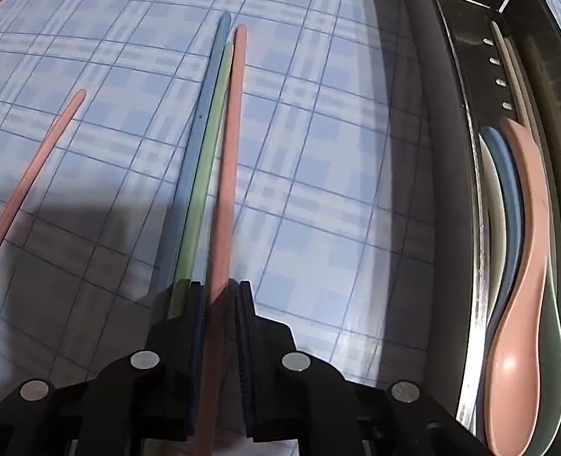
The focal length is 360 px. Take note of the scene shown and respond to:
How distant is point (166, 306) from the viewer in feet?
0.427

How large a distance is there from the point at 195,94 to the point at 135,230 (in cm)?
6.7

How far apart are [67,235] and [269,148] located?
0.311 feet

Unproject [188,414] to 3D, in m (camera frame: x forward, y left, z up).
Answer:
(0.068, 0.018, -0.040)

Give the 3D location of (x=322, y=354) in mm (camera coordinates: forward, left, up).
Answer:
(131, -17, -48)

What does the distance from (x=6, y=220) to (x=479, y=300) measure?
0.635 feet

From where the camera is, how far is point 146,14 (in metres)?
0.164

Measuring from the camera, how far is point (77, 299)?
0.418ft

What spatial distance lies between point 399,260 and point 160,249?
0.096m

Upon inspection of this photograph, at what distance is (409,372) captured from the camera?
0.131 m

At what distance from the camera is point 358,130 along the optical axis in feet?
0.504

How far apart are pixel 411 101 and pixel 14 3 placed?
0.267m

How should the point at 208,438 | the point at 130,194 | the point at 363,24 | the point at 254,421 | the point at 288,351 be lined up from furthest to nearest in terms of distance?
the point at 363,24
the point at 130,194
the point at 208,438
the point at 288,351
the point at 254,421

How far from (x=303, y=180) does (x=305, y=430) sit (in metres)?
0.101

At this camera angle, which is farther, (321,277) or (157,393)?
(321,277)

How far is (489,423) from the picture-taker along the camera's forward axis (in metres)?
0.099

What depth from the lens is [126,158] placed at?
0.143 meters

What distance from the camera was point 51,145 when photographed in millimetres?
142

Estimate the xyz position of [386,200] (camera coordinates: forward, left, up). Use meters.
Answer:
(0.147, -0.045, 0.011)

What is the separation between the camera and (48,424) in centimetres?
5.6

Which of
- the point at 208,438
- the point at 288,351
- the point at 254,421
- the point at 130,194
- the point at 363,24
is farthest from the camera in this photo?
the point at 363,24
